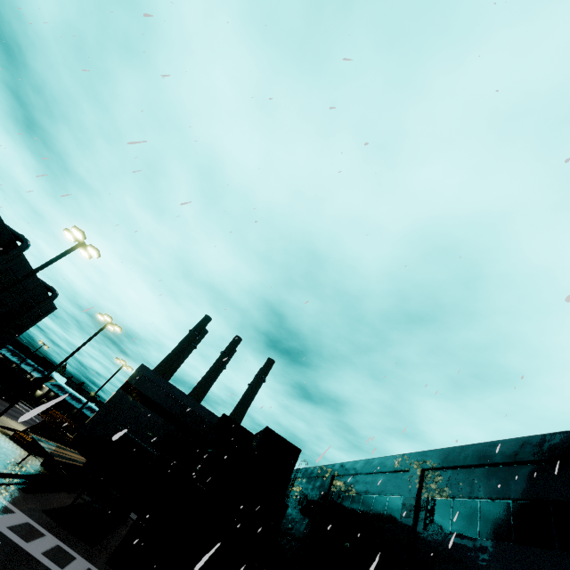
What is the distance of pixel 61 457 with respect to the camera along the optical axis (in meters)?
15.4

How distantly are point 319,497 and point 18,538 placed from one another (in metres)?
22.0

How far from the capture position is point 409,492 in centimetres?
1566

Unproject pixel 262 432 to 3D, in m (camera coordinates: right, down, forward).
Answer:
(-1.39, 9.02, 17.44)

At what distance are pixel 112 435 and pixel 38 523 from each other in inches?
156

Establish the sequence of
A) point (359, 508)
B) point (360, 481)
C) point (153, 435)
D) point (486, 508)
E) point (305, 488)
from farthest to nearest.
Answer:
point (153, 435), point (305, 488), point (360, 481), point (359, 508), point (486, 508)

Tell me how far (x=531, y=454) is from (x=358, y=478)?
43.3 feet

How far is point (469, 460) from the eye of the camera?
44.3 ft

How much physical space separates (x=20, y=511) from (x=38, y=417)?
70.1 m

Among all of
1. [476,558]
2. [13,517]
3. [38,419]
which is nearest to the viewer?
[13,517]

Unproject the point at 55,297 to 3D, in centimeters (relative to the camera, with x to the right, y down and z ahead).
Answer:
(-4086, 214, 5078)

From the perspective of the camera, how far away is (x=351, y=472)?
22031mm

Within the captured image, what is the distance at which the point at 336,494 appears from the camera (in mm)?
22750

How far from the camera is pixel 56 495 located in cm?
1616

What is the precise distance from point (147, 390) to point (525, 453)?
34280 mm

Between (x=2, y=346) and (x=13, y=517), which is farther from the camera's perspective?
(x=2, y=346)

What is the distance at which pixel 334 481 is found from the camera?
78.6ft

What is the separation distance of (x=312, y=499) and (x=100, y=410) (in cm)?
2364

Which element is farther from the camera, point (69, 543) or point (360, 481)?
point (360, 481)

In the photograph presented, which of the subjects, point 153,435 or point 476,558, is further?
point 153,435

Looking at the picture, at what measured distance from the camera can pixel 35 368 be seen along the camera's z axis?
248 ft

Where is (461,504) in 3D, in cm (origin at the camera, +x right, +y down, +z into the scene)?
(802, 995, 1292)

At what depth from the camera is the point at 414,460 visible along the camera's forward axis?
1670 centimetres
